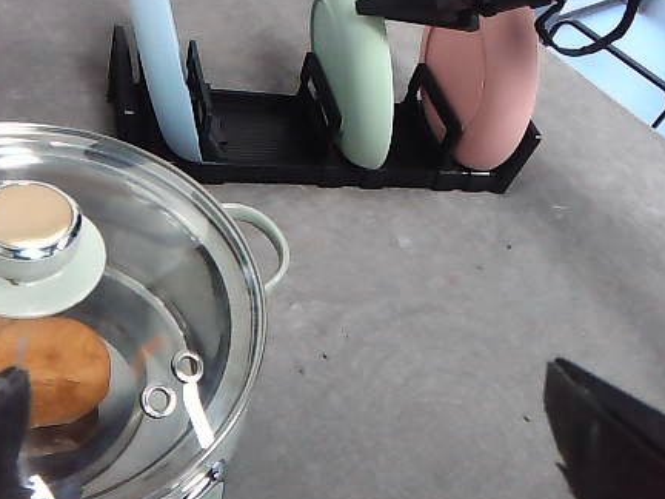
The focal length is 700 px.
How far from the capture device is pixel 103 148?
0.42 meters

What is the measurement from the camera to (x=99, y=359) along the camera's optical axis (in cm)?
38.9

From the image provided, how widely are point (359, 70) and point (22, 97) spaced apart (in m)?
0.32

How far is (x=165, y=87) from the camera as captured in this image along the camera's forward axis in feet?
1.64

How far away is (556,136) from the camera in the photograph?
860 millimetres

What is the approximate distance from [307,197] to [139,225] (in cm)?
24.0

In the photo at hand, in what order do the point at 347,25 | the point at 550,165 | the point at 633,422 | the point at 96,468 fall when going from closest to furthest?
the point at 633,422 < the point at 96,468 < the point at 347,25 < the point at 550,165

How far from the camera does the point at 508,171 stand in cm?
72.4

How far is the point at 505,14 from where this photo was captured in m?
0.59

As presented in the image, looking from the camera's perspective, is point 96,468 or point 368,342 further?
point 368,342

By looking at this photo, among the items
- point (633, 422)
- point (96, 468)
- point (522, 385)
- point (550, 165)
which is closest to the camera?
point (633, 422)

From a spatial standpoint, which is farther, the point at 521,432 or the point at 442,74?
the point at 442,74

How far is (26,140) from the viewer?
0.41 metres

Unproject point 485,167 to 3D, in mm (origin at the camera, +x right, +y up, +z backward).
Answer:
(150, 81, -692)

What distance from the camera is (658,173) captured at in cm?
87.2

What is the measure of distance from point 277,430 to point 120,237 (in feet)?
0.56

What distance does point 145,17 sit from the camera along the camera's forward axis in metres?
0.48

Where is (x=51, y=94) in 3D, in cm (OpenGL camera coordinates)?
(-26.4, 14.6, -64.1)

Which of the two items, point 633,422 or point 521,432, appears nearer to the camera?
point 633,422

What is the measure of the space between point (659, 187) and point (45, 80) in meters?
0.70

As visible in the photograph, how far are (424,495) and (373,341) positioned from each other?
0.12 metres

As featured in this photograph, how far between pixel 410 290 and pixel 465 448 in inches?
5.73

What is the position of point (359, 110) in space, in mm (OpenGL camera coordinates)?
(23, 117, -581)
